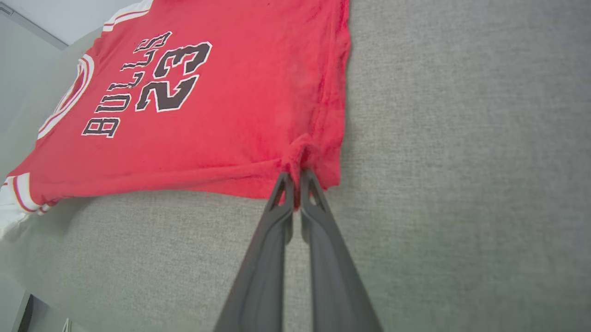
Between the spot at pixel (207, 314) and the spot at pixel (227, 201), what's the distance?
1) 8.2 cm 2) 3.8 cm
1
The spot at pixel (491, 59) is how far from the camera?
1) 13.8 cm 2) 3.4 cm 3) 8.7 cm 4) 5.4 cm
1
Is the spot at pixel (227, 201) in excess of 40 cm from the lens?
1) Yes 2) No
2
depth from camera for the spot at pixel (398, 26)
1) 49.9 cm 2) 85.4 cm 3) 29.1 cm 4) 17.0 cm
4
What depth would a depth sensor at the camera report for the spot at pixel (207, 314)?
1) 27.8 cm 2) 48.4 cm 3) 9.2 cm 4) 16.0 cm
4
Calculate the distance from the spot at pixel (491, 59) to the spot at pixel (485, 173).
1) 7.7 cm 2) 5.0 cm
1
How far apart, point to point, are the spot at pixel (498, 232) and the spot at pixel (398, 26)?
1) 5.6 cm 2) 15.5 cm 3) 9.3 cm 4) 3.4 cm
2
